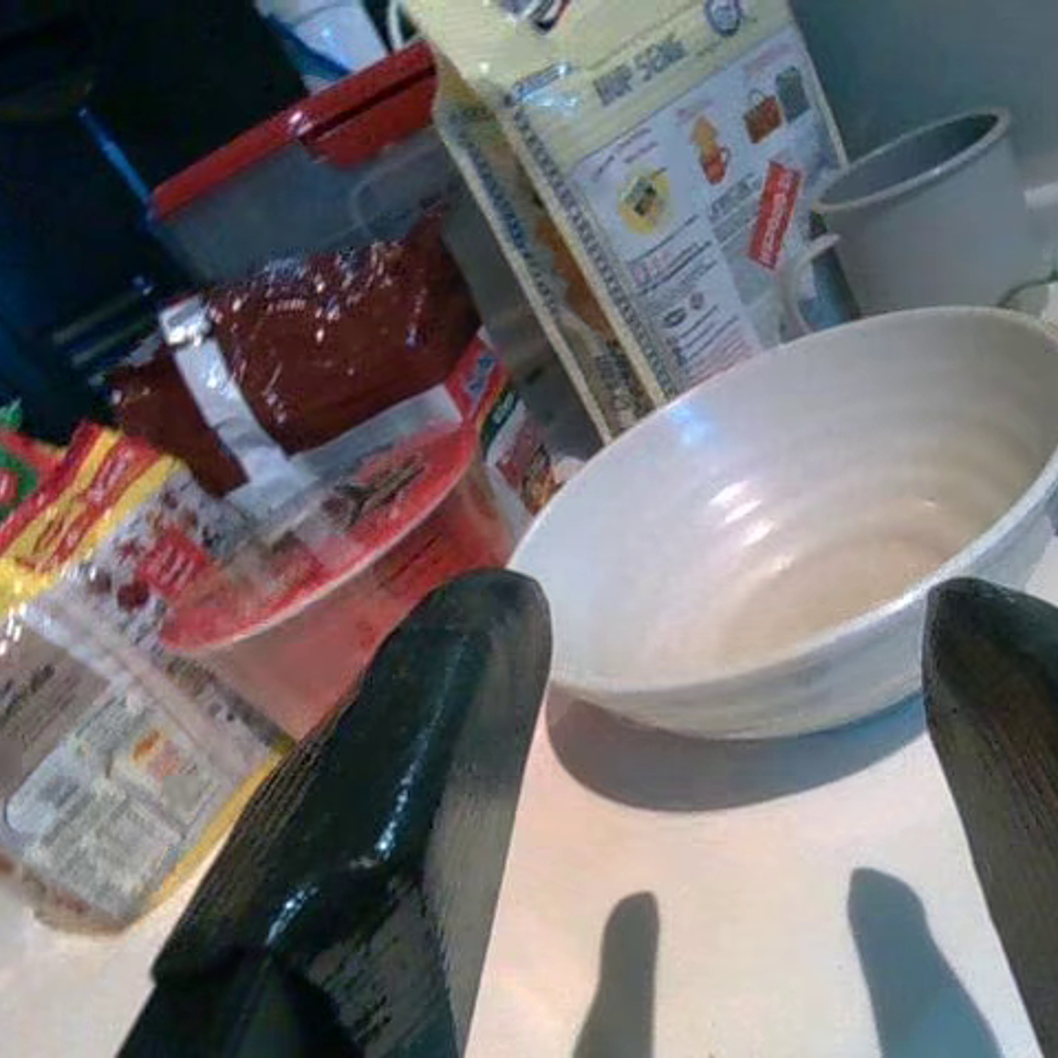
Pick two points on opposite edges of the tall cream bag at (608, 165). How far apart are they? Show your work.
Actual span ≈ 15.5 cm
Edge pixels: (495, 226), (808, 60)
Span in the image = √((808 − 495)² + (226 − 60)²) = 354 px
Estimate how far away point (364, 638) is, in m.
0.297
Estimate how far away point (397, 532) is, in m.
0.293
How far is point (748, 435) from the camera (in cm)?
31.2
